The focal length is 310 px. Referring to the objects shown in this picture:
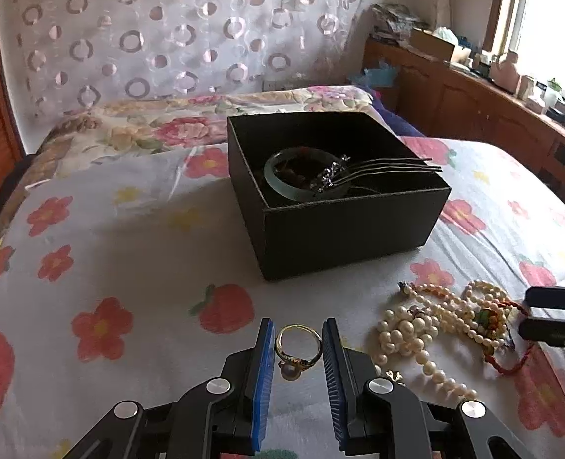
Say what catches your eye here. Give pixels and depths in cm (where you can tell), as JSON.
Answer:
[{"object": "wooden sideboard", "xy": [498, 123], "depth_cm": 112.7}, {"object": "silver hair comb", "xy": [379, 168], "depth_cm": 20.5}, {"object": "gold ring", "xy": [298, 351]}, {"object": "open black box", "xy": [350, 232], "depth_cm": 17.6}, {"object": "green bangle", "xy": [295, 190]}]

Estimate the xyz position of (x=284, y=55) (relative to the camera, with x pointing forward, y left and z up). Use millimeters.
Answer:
(1798, 3, 1158)

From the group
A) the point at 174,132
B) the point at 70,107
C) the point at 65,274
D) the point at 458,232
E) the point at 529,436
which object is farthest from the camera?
the point at 70,107

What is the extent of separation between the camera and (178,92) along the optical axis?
1746 mm

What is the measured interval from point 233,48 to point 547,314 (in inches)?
79.04

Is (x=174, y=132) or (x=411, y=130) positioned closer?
(x=174, y=132)

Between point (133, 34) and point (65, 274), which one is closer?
point (65, 274)

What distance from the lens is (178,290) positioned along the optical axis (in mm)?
178

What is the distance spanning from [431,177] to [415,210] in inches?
1.31

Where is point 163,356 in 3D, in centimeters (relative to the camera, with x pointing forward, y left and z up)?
(14.5, 6.5, -6.7)

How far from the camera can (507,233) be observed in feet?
0.790

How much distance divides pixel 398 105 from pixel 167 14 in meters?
1.549

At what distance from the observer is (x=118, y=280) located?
0.591 ft

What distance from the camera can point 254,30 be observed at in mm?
1636

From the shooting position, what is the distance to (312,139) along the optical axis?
0.263 metres

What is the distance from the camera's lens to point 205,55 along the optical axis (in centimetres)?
164.8

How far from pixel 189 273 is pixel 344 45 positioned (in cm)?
216.6

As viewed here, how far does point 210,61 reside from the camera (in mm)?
1685
